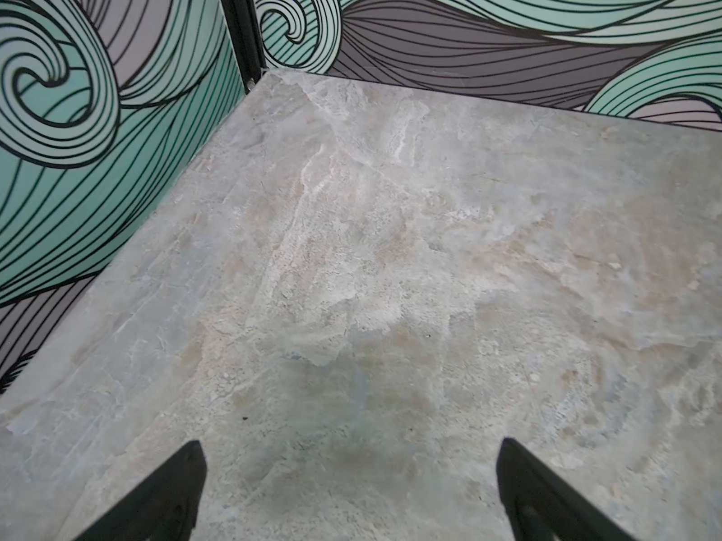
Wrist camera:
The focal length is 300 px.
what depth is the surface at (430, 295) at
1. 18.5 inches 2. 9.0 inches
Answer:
2. 9.0 inches
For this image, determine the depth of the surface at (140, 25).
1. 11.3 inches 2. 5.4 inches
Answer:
1. 11.3 inches
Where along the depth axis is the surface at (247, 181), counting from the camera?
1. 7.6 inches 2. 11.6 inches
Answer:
2. 11.6 inches
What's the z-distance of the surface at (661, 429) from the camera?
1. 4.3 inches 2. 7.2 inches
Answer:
2. 7.2 inches
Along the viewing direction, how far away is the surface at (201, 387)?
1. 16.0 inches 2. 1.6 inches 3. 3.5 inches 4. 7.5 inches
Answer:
4. 7.5 inches
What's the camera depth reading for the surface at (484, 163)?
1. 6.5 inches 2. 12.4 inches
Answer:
2. 12.4 inches
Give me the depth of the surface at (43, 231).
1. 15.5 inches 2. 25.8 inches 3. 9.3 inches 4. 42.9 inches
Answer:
3. 9.3 inches
